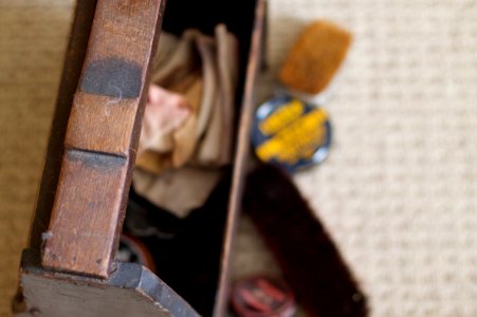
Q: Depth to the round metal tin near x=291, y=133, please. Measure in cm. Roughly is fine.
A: 110 cm
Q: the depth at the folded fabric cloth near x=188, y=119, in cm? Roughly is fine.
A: 102 cm
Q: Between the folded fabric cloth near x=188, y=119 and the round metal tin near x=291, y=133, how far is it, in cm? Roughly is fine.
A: 13 cm
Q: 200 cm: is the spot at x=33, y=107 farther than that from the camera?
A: no
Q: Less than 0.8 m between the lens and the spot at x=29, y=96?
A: no
